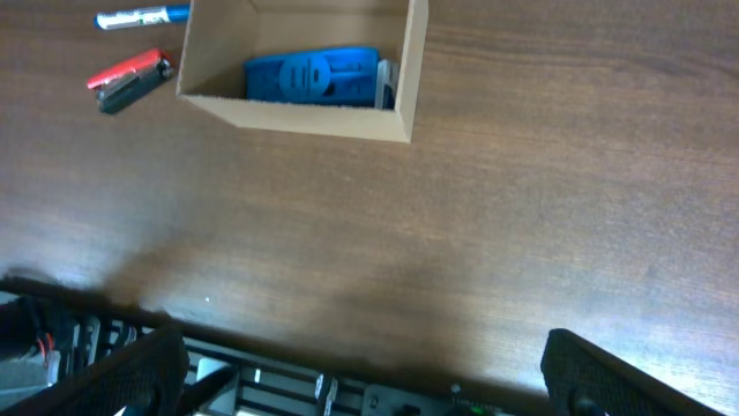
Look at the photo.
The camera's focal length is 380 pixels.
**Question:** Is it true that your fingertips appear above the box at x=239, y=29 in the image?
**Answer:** no

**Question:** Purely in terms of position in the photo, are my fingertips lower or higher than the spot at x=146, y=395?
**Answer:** higher

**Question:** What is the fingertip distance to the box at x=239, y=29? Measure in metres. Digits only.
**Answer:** 0.394

